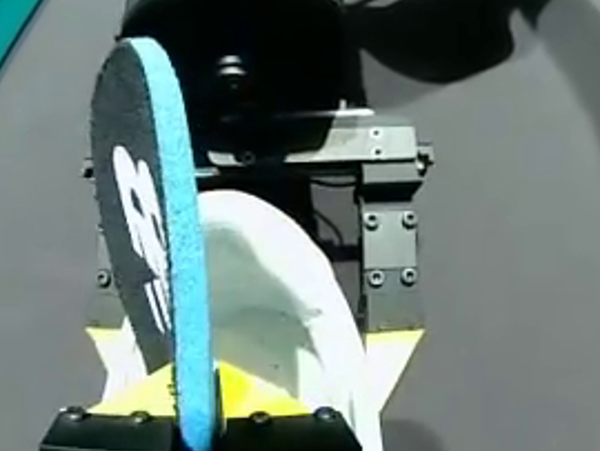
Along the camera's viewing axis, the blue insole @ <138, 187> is 11.0 cm out.
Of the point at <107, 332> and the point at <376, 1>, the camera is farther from the point at <376, 1>.
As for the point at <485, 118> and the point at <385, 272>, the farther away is the point at <485, 118>.
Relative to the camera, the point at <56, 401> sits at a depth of 19.4 cm.
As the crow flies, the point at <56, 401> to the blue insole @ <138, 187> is 14.8 cm.
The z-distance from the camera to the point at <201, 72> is 12.8 cm.
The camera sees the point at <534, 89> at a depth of 29.8 cm.
